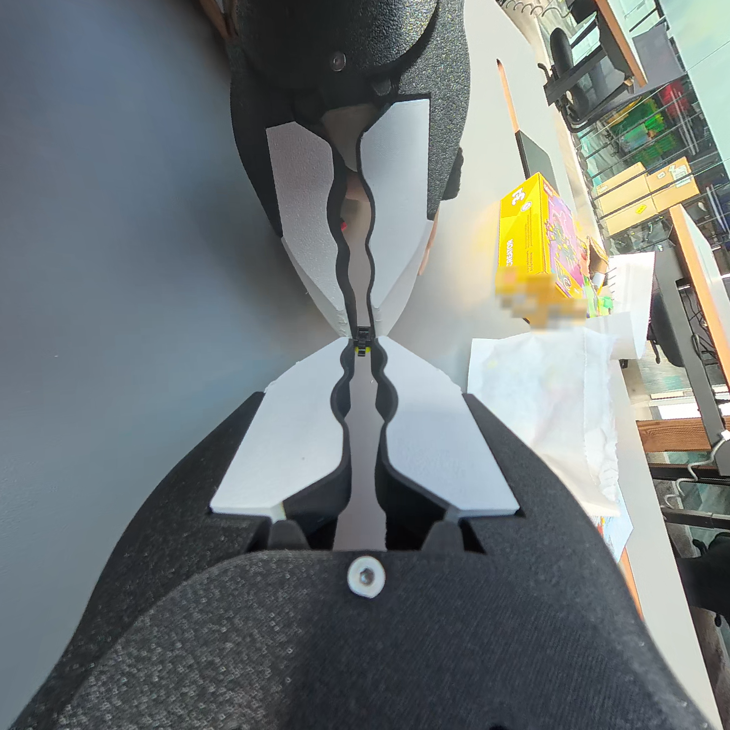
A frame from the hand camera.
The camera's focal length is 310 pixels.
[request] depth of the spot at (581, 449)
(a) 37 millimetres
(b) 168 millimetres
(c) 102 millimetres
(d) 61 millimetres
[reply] b
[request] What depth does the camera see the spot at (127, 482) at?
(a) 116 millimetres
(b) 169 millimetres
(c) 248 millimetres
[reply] a
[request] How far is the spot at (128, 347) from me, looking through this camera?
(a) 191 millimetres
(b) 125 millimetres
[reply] b
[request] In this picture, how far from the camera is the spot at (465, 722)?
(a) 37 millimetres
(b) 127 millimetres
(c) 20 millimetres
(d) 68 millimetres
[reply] a
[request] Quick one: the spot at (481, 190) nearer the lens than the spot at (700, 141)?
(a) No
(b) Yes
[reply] b
